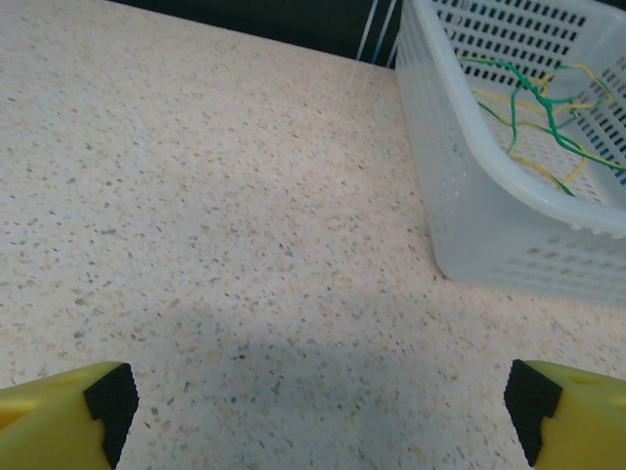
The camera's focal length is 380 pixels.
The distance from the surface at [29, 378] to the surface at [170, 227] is 3.9 inches.
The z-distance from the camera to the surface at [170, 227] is 8.8 inches.
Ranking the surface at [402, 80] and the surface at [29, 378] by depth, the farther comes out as the surface at [402, 80].
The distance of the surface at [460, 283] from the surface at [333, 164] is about 5.0 inches.
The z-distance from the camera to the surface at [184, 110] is 11.6 inches.
